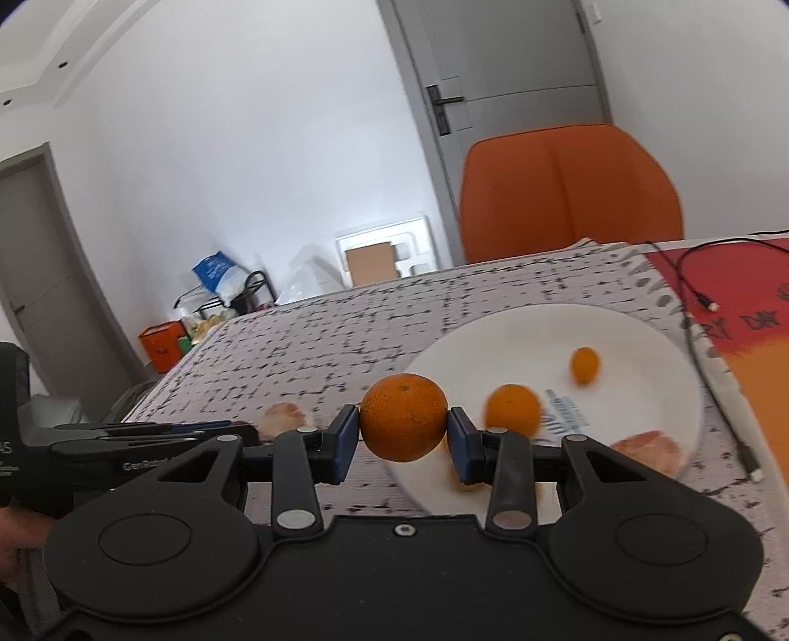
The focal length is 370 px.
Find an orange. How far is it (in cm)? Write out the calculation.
Position in the image: (404, 410)
Endpoints: (403, 373), (403, 461)
Span in the image = 461 − 373 = 88 px
Physical span ≈ 3.3 cm
Distance from the camera = focal length × physical span / span in the image = 370 × 3.3 / 88 = 13.9 cm
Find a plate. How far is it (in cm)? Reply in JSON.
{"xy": [645, 388], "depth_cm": 21.0}
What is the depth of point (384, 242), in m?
1.72
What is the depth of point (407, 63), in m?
1.30
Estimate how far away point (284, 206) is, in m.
1.75
